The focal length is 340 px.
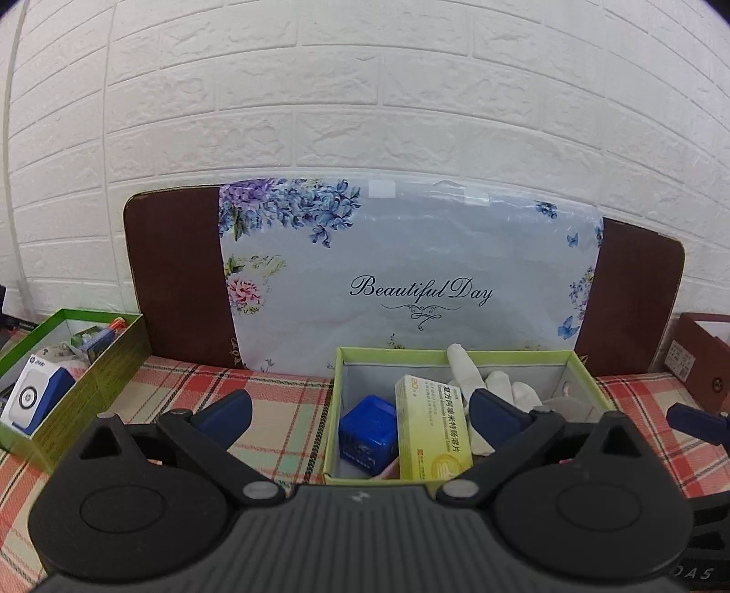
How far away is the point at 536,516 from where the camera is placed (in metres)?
0.048

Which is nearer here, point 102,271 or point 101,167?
point 101,167

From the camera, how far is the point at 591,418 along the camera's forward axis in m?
0.281

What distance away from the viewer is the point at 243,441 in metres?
0.331

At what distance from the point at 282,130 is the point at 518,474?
0.385 metres

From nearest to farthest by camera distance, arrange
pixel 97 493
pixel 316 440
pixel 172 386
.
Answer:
pixel 97 493 < pixel 316 440 < pixel 172 386

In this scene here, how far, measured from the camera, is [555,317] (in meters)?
0.399

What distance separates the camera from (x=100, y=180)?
36.1 cm

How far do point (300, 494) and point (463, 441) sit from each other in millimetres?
252

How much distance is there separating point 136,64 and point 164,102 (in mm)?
90

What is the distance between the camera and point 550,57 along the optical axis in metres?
0.276

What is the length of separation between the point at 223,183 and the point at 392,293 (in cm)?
24.4

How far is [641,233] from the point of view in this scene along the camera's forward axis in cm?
34.2

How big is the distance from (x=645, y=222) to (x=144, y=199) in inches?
27.52

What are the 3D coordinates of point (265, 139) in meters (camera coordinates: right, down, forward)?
(-0.109, -0.195, 0.345)

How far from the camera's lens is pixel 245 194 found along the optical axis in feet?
1.168

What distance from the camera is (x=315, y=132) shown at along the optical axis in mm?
341

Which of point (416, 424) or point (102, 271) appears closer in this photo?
point (416, 424)

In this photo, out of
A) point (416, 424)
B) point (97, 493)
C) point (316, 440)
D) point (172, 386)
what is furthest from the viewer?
point (172, 386)

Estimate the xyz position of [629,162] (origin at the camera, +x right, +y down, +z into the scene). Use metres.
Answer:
(0.366, -0.199, 0.319)

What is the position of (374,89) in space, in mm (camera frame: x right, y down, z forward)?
(16, -241, 317)

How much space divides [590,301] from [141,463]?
49.3cm

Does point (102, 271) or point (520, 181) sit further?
point (102, 271)
